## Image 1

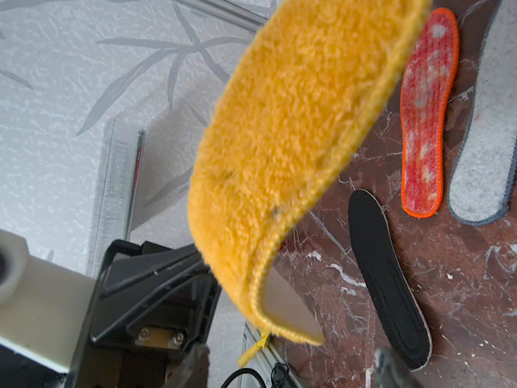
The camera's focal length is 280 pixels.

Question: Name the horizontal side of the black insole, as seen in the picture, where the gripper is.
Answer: left

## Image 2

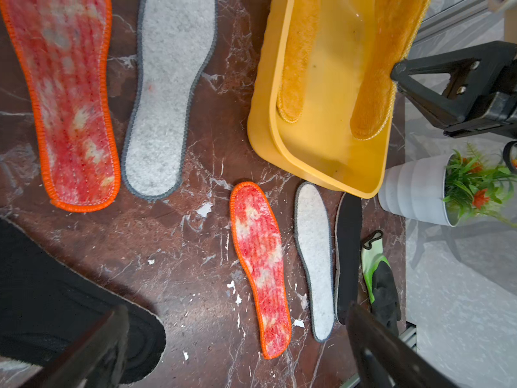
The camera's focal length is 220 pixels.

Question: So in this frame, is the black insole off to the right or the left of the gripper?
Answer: left

